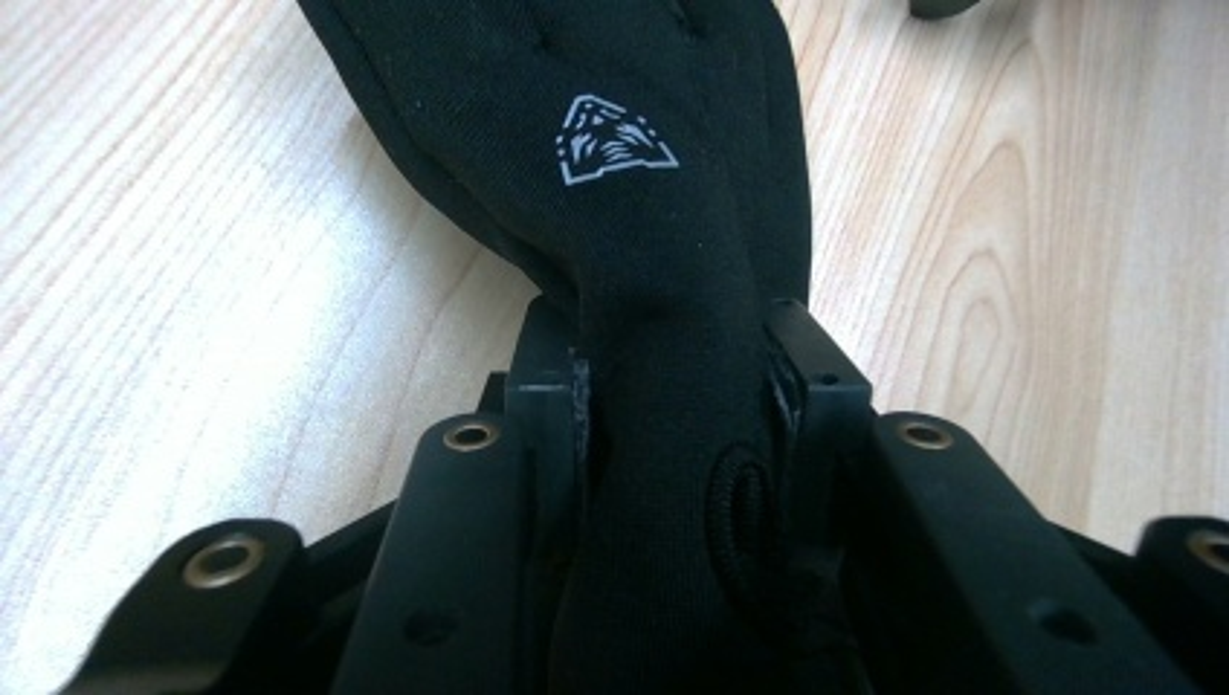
depth reading for the small white logo = 0.095 metres
the small white logo physical width = 0.014 metres
